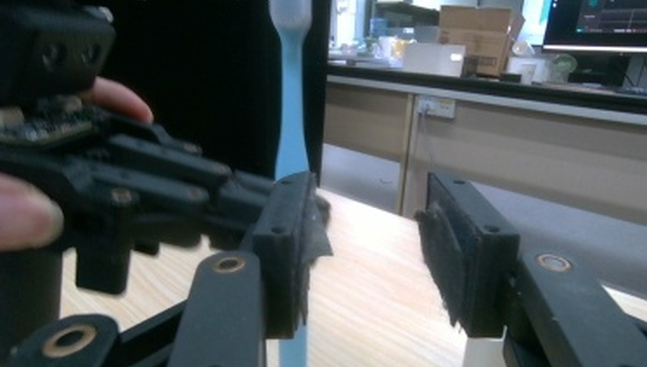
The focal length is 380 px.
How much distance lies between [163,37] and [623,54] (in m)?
1.682

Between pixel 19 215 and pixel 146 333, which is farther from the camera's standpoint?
pixel 19 215

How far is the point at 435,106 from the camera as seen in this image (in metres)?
1.567

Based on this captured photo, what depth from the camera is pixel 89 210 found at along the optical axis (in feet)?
0.361

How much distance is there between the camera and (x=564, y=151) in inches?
51.71

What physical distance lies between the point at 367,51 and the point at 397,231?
5.103 feet

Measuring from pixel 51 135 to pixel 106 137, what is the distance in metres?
0.027

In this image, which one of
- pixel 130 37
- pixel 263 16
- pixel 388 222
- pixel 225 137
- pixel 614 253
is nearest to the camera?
pixel 388 222

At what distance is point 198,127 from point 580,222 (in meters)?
1.930

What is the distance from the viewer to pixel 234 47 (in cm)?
142.4

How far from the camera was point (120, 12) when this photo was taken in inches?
44.41

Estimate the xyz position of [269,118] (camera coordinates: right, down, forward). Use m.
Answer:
(-0.213, -0.256, 1.488)

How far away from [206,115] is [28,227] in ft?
4.586

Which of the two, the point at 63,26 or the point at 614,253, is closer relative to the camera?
the point at 63,26

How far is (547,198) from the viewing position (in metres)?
1.396

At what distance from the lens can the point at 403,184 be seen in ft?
5.718

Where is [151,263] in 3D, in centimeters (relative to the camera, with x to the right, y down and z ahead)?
(-20.2, 9.4, 44.9)

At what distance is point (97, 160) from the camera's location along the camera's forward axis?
0.142 m

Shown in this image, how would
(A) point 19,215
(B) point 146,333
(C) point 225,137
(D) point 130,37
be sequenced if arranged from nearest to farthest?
(B) point 146,333 < (A) point 19,215 < (D) point 130,37 < (C) point 225,137

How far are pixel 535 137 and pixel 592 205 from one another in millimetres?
308

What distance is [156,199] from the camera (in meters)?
0.122

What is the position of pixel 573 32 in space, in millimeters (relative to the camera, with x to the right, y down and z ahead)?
(996, -603, 1444)

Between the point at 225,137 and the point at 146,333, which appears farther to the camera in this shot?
the point at 225,137
